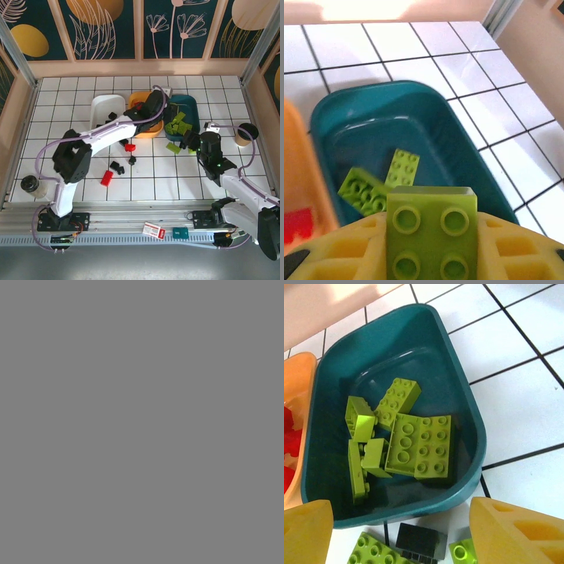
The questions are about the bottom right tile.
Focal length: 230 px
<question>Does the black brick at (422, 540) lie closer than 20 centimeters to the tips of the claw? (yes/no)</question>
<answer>yes</answer>
